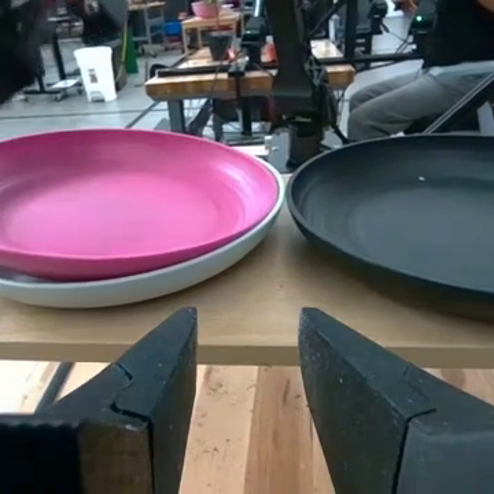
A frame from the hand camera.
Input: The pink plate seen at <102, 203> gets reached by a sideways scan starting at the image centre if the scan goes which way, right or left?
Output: left
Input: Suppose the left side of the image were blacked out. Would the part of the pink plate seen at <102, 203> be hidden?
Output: yes
